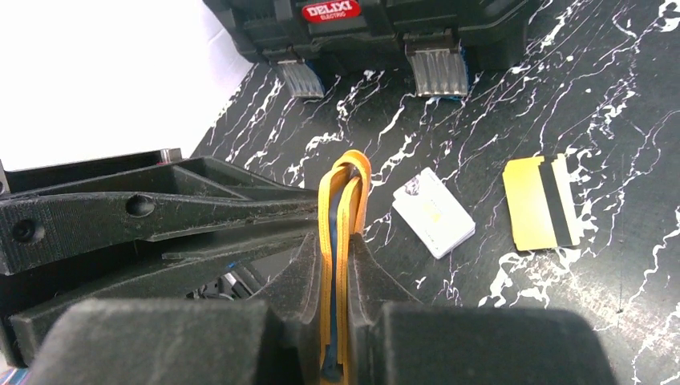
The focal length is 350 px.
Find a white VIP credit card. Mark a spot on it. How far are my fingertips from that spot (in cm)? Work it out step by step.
Where the fingertips would meet: pixel (336, 240), depth: about 14.9 cm
White VIP credit card: pixel (426, 204), depth: about 40.3 cm
Ahead = object depth - fingertip depth = 40.3 - 14.9 = 25.4 cm
Right of the fingertips: about 10.1 cm
Down from the fingertips: about -0.9 cm
Total distance = sqrt(ahead^2 + right^2 + down^2) = sqrt(25.4^2 + 10.1^2 + (-0.9)^2) = 27.3 cm
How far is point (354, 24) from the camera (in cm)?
40.9
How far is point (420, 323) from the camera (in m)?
0.032
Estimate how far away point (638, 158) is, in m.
0.340
